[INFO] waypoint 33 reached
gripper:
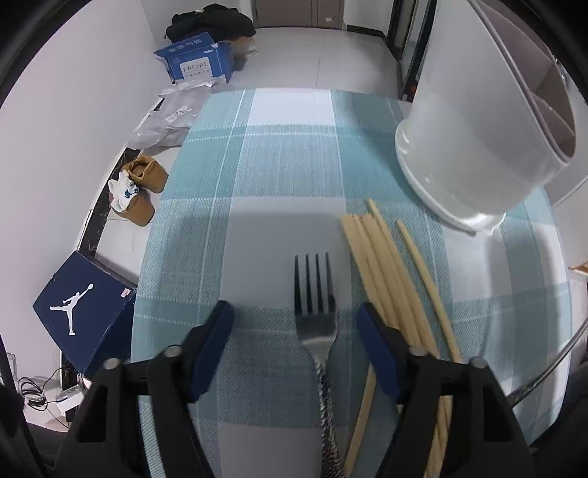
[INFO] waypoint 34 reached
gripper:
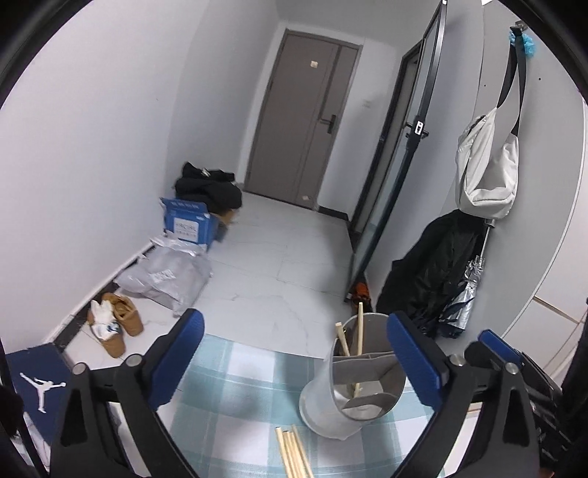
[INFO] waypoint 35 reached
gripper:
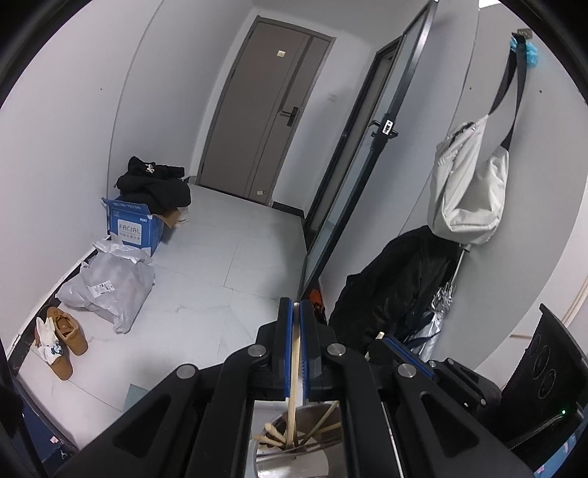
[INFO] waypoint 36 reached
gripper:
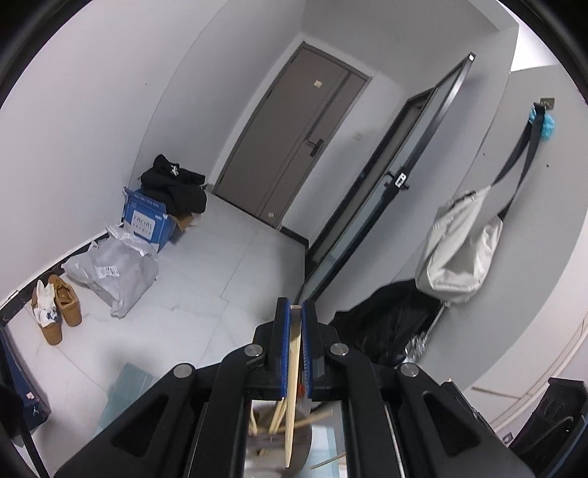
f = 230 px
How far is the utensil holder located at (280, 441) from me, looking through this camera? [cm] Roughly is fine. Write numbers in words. twenty-one centimetres
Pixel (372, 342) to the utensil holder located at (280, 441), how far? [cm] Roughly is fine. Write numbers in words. thirty-seven centimetres
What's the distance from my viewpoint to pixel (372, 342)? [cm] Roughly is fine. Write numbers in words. fifty-two centimetres
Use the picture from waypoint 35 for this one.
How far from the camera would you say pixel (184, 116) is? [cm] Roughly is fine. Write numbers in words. one hundred forty-five centimetres
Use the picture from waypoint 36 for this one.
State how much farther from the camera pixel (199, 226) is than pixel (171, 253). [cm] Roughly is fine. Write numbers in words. forty-five centimetres
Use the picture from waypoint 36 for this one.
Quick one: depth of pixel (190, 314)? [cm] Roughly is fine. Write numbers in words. one hundred centimetres
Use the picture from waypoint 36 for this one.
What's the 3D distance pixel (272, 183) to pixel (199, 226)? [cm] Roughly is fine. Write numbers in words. one hundred three centimetres
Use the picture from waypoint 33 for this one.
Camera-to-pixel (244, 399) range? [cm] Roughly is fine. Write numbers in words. eleven centimetres
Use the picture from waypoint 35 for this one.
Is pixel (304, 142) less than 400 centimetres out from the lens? yep
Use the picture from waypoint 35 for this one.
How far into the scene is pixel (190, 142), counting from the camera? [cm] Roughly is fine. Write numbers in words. one hundred eighty-six centimetres
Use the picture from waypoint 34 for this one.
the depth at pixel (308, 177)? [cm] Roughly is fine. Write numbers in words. two hundred forty-seven centimetres
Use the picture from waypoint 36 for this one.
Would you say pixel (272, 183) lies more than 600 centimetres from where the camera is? nope
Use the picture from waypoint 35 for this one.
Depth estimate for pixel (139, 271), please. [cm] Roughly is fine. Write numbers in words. eighty-six centimetres
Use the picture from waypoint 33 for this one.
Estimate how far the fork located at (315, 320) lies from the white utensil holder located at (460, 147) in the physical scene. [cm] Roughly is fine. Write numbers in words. thirteen centimetres
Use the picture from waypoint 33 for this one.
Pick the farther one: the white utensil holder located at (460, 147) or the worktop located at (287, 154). the worktop
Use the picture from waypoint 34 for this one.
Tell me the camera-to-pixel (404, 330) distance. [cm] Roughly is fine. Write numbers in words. nine centimetres
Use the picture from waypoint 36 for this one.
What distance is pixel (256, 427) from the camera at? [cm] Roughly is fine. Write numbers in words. twenty-two centimetres
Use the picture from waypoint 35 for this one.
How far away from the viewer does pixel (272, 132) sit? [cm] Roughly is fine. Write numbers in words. two hundred ten centimetres
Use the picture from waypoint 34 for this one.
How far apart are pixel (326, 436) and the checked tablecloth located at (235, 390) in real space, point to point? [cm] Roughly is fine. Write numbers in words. sixteen centimetres
